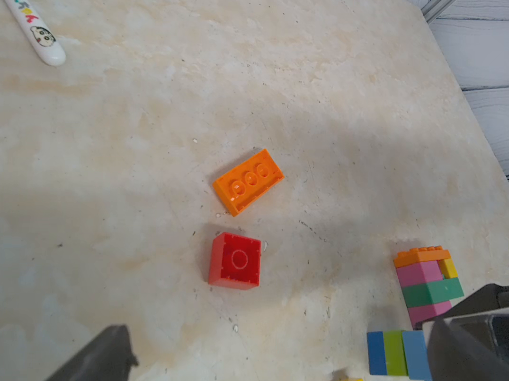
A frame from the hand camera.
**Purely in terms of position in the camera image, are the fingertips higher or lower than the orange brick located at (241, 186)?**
lower

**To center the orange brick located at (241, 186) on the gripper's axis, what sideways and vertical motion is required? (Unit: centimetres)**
left by 2.6, then down by 5.5

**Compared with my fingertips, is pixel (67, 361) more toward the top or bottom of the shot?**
bottom

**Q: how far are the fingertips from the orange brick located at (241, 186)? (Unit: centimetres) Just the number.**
17.6

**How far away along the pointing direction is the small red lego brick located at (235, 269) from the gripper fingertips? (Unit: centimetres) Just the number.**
10.3

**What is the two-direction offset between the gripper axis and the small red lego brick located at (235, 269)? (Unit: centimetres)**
left by 2.6, then down by 8.0

